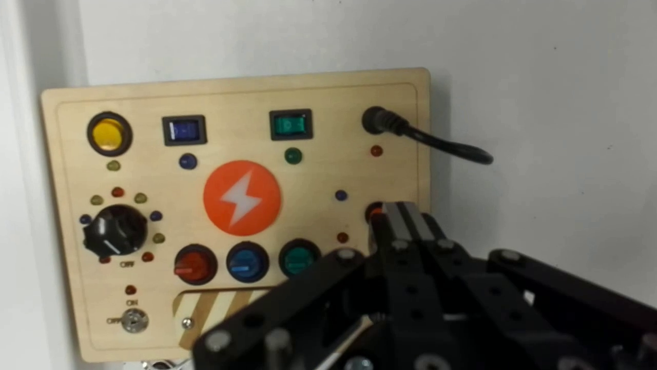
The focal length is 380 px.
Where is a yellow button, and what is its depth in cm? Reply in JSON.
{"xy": [108, 129], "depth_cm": 19.8}
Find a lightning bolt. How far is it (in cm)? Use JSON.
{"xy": [245, 202], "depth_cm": 20.3}
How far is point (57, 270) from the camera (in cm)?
21.7
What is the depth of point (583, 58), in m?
0.20
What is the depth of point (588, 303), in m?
0.10
